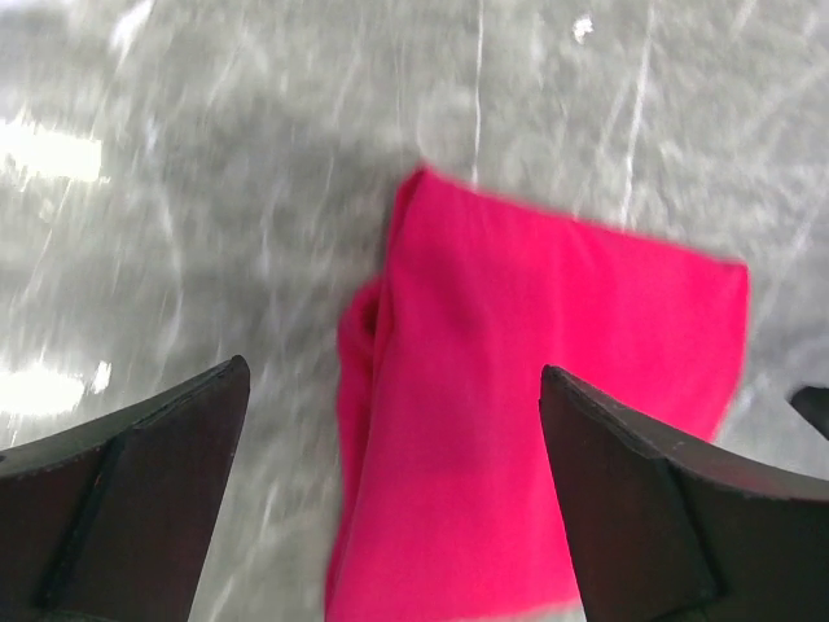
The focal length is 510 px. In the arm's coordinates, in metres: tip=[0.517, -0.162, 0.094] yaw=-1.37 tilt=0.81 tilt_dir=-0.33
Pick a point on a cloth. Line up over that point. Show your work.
Cloth: at (494, 290)
Going straight down, the gripper lands at: (317, 324)
Gap right in the image ≈ 0.071 m
Gap up in the image ≈ 0.013 m
Image right, in the arm's axes = (cos(yaw), sin(yaw)) = (cos(-1.37), sin(-1.37)) = (0.199, -0.980)
Image up, in the arm's axes = (-sin(yaw), cos(yaw)) = (0.980, 0.199)
Move = gap right · image right + gap up · image up = 0.071 · (0.199, -0.980) + 0.013 · (0.980, 0.199) = (0.027, -0.067) m
New position = tip + move = (0.517, -0.162) + (0.027, -0.067) = (0.544, -0.229) m
Length of the move = √(0.027² + (-0.067)²) = 0.072 m
Lined up already (within 0.02 m)? 0.072 ≥ 0.02, so no
